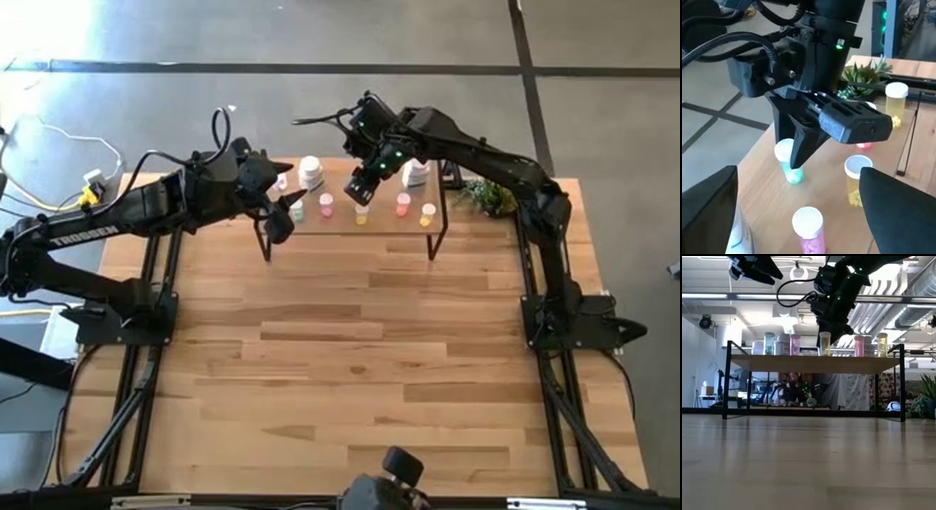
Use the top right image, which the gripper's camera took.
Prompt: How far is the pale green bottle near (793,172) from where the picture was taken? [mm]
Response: approximately 320 millimetres

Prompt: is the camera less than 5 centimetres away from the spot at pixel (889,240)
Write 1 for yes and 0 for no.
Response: 0

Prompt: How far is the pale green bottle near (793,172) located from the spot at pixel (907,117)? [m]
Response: approximately 0.191 metres

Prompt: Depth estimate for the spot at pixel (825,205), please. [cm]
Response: approximately 30.9 centimetres

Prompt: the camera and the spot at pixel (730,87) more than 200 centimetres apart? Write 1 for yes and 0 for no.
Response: 1

